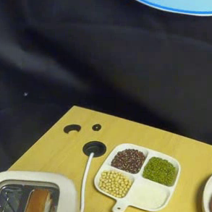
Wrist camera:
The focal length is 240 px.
- Is the surface at column 190, row 45 less than 30 centimetres from the camera? Answer in JSON.
- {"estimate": false}
- How far is the surface at column 53, row 17 beyond the surface at column 160, row 169 as seen from the camera in cm? Answer in JSON.
- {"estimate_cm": 10.8}
- How far off is the surface at column 5, row 82 from whoever took this picture in cm? Answer in JSON.
- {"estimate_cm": 77.2}
- The surface at column 211, row 12 is how far from the surface at column 53, row 17 in cm? Answer in JSON.
- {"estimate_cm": 39.3}
